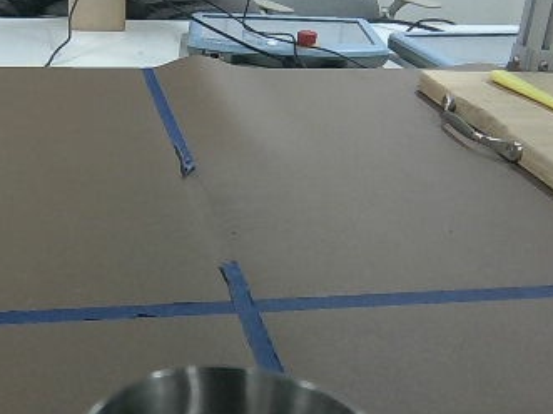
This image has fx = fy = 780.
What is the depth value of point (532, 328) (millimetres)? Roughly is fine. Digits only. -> 373
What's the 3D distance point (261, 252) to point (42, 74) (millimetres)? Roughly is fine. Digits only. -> 354
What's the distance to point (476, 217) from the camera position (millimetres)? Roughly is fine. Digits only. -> 477
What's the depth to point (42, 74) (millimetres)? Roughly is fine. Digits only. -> 667
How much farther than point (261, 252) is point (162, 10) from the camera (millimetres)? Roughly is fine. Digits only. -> 1055
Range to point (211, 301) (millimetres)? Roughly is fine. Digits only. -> 363
